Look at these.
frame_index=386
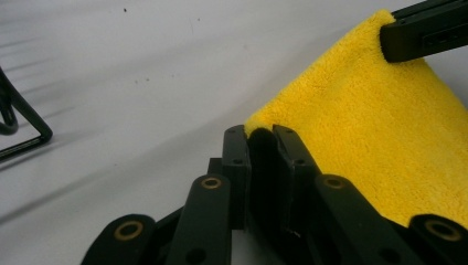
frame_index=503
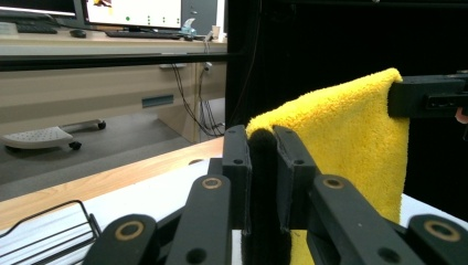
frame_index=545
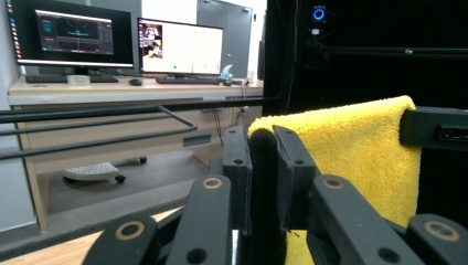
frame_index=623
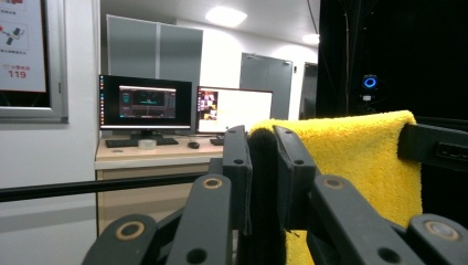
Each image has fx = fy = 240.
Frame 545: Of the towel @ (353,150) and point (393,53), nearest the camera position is the towel @ (353,150).
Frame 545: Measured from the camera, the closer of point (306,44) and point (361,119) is point (361,119).
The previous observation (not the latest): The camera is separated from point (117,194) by 161.0 cm.
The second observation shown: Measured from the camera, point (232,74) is 149.4 cm away.
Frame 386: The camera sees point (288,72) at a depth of 16.9 cm.
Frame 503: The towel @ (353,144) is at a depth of 15.7 cm.
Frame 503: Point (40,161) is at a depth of 146.2 cm.
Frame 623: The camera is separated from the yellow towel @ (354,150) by 14.0 cm.
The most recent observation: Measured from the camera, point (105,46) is 188.7 cm away.
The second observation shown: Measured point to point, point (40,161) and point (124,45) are 90.8 cm apart.
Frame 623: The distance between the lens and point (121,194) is 130.8 cm.
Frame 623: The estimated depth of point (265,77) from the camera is 536.1 cm.
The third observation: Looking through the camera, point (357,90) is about 133.3 cm away.
